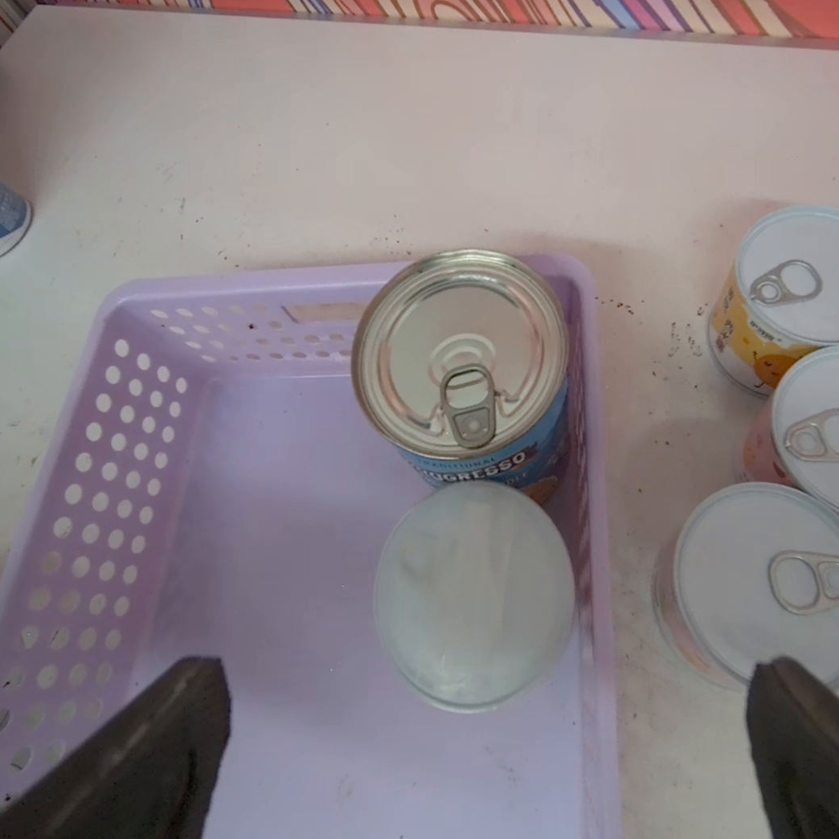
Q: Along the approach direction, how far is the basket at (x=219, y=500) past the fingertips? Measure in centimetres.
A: 19.5
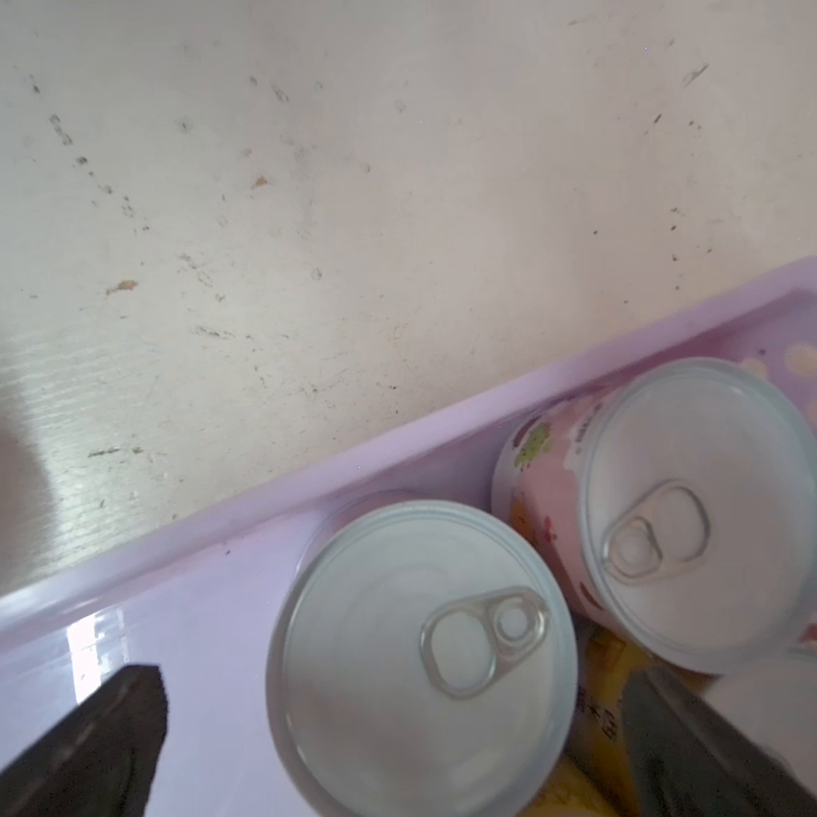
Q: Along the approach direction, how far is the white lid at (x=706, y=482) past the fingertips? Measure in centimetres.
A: 4.5
